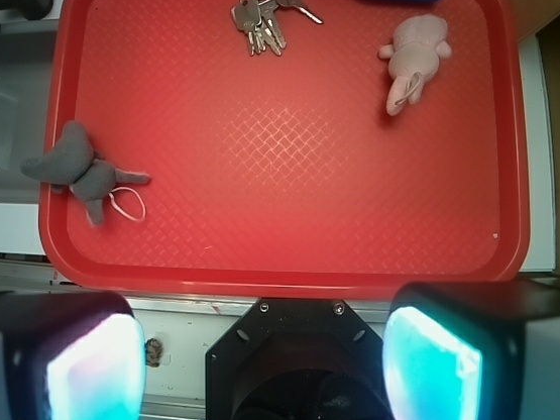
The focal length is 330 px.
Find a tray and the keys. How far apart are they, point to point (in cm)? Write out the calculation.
Tray: pixel (278, 260), depth ≈ 27.8 cm
Keys: pixel (263, 18), depth ≈ 29.4 cm
Offset across the image ≈ 21.3 cm
Depth offset = 29.4 - 27.8 = 1.6 cm
Straight-line distance = sqrt(offset across the image^2 + depth offset^2) = sqrt(21.3^2 + 1.6^2) = 21.4 cm
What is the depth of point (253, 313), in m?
0.267
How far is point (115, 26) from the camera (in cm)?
30.3
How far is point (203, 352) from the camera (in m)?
0.277
